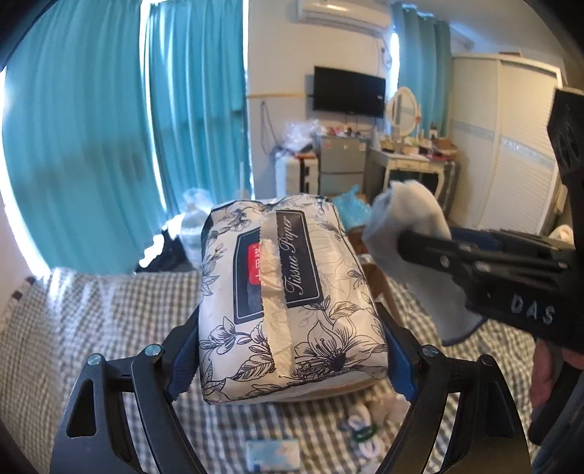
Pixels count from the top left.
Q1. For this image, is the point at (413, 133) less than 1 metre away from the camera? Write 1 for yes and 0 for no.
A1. 0

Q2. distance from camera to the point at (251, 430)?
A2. 0.24 metres.

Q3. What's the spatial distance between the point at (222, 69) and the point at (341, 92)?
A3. 1.05 metres.

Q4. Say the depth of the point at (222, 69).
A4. 1.43 metres.

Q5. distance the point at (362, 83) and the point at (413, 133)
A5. 0.74 metres.

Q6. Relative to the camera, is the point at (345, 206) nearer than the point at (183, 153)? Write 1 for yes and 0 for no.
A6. 1

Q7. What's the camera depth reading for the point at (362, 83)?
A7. 1.54 metres.

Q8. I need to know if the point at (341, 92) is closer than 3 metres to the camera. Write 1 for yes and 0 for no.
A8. 1

